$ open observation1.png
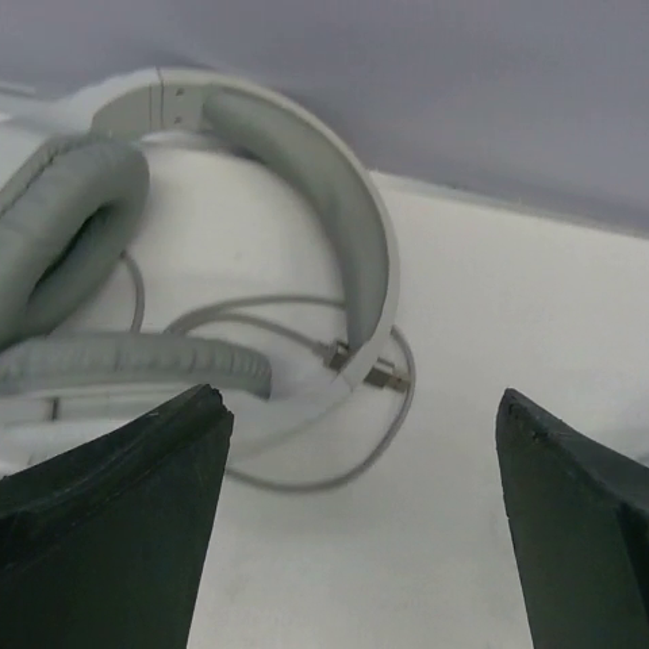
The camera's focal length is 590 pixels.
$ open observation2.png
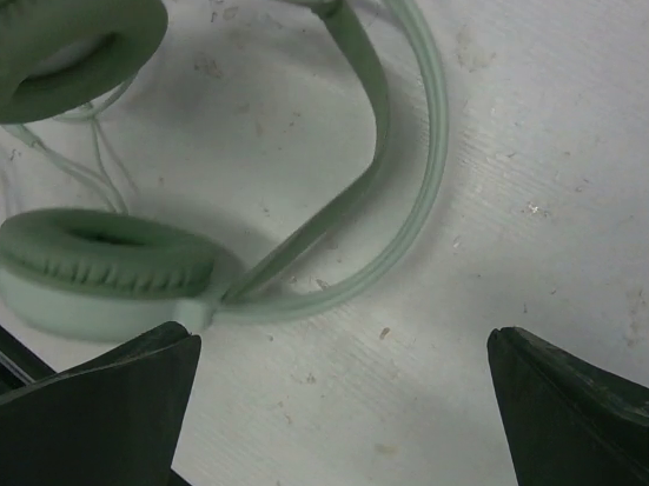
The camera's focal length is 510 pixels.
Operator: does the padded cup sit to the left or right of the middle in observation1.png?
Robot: left
